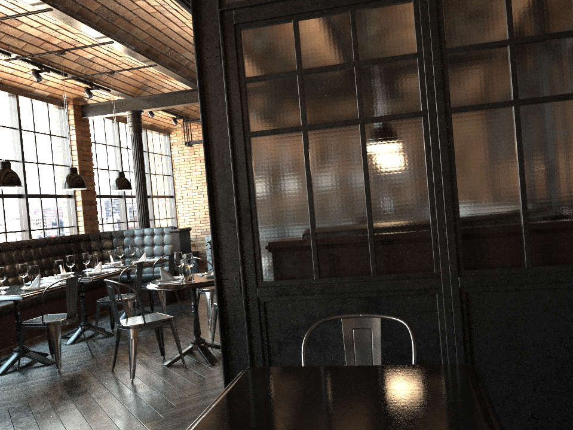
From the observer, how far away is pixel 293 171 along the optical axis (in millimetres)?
2910

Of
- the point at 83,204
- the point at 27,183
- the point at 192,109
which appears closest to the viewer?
the point at 27,183

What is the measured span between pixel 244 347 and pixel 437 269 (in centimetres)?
115

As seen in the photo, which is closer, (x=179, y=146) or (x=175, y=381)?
(x=175, y=381)

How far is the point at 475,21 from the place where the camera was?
2.68 meters

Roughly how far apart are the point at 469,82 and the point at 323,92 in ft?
2.45

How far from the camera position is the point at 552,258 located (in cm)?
263

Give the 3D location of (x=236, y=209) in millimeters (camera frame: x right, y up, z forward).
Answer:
(-276, 33, 2944)

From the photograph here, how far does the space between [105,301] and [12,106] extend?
13.0 feet

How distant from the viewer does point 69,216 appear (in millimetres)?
9305

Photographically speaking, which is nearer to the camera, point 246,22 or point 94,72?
point 246,22

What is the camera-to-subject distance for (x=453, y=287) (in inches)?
107

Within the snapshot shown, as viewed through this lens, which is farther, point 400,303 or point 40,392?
point 40,392

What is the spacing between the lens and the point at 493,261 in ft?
8.85

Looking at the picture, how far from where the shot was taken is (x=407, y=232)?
279cm

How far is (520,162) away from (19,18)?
5.58 meters

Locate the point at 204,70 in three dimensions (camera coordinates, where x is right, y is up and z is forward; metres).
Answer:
(-0.46, 0.82, 3.00)

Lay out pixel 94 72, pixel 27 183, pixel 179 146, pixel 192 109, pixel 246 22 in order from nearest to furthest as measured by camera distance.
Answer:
pixel 246 22 → pixel 94 72 → pixel 27 183 → pixel 192 109 → pixel 179 146

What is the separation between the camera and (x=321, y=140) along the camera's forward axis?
9.42 feet

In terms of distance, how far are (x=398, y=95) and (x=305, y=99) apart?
1.64 feet

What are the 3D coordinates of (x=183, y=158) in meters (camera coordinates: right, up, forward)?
(-2.59, 1.42, 13.37)

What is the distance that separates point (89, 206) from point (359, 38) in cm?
785

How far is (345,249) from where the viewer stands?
2862 mm
